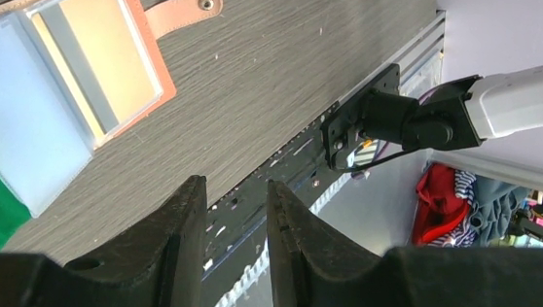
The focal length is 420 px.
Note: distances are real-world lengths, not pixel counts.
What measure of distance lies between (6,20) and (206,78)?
16.2cm

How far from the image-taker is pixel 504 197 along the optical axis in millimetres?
892

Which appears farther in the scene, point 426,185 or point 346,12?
point 426,185

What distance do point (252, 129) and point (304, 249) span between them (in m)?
0.33

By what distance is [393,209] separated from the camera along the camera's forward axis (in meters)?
0.79

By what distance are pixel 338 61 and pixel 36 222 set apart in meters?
0.37

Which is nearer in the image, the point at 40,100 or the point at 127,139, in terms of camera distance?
the point at 40,100

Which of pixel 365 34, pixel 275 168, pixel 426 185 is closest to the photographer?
pixel 275 168

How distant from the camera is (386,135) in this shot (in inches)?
21.53

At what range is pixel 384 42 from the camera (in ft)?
1.93

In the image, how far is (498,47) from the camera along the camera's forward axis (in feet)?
2.39

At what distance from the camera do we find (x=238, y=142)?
395 mm

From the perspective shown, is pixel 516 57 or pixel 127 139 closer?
pixel 127 139

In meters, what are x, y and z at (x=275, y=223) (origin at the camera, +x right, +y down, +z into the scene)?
(0.001, 0.016, 0.100)

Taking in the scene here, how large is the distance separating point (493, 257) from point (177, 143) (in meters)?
0.31

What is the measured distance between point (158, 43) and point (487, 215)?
810 millimetres

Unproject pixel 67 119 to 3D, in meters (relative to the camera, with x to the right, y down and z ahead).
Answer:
(-0.121, -0.020, 0.240)

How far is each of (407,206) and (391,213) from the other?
0.255 ft

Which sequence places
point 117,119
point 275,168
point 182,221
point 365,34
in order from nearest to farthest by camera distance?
point 182,221 < point 117,119 < point 275,168 < point 365,34

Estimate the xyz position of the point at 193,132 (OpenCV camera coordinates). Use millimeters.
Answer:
(-65, -18, 343)

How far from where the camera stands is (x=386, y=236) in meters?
0.81

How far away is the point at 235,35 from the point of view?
35.3 centimetres

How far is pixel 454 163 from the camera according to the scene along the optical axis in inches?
34.41
